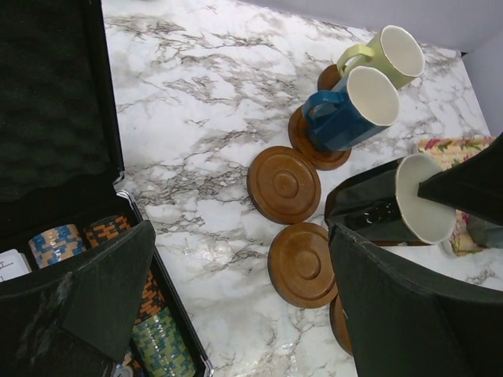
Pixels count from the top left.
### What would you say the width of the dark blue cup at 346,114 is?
77mm

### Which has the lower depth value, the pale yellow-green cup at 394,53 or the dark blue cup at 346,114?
The dark blue cup

